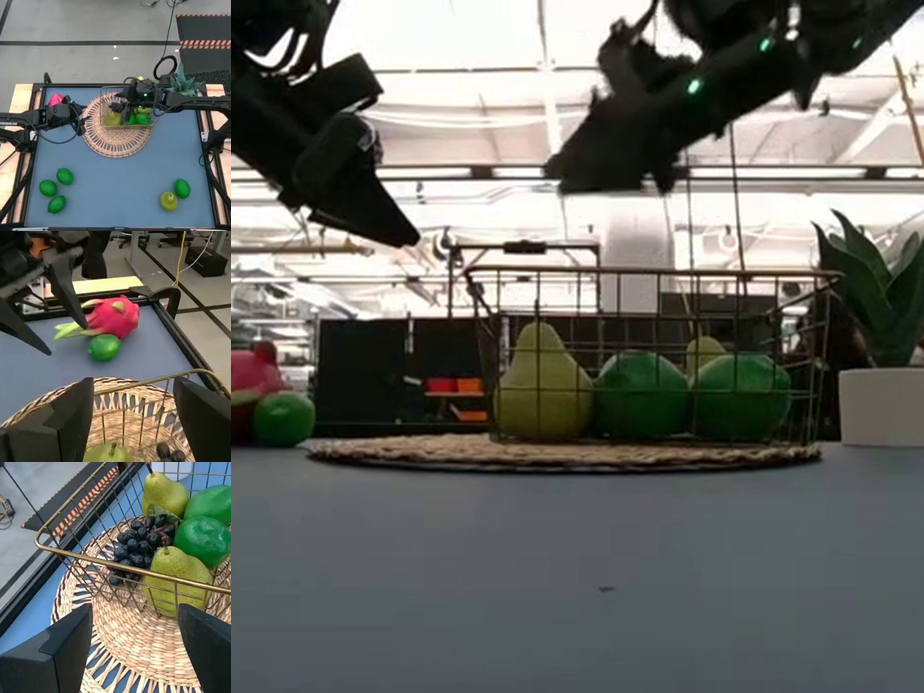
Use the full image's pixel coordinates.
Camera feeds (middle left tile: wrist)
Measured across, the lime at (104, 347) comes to 6.1 centimeters.
